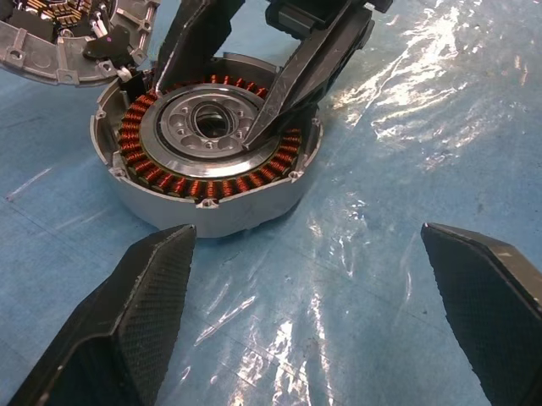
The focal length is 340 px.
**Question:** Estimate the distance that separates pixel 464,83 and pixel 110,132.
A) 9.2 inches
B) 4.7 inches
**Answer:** A

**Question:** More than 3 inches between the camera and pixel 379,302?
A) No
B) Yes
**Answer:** B

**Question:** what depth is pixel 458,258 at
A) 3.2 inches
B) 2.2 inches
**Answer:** A

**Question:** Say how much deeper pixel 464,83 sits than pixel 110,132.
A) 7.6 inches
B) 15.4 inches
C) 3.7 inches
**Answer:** C

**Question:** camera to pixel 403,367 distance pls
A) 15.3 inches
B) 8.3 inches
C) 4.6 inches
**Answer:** C

